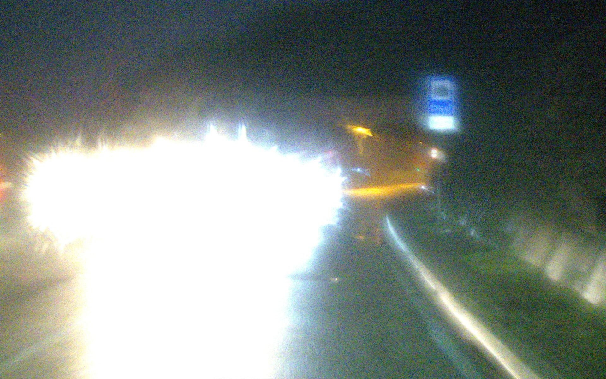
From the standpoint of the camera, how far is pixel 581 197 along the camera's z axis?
14263mm

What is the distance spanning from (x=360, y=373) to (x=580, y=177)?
7.09 metres

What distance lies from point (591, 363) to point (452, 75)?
18.0 meters

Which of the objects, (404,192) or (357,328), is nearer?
(357,328)

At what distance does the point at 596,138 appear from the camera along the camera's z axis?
1439 cm

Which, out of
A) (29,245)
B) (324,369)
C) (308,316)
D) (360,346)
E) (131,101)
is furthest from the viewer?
(131,101)

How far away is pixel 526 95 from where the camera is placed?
21.5 metres

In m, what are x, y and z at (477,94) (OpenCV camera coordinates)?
(4.15, -2.14, 25.51)

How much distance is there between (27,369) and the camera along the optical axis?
8340 millimetres

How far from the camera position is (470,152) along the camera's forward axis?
83.8 ft

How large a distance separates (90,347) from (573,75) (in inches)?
394

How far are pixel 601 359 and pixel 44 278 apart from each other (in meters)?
8.61

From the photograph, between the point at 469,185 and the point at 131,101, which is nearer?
the point at 469,185

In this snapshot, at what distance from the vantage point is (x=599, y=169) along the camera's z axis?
13539mm

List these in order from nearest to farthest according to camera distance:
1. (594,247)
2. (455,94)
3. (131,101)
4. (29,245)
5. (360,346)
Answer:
(360,346) < (594,247) < (29,245) < (455,94) < (131,101)

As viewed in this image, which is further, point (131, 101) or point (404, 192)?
point (131, 101)

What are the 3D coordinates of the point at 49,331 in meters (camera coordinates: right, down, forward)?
(-2.32, 1.33, 9.98)

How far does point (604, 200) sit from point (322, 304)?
3.50 m

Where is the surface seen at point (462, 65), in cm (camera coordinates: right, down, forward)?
(381, -282, 2548)

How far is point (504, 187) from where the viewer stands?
2143 centimetres

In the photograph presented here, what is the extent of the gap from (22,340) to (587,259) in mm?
6749

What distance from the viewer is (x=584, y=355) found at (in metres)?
8.19

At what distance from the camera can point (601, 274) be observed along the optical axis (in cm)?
1152
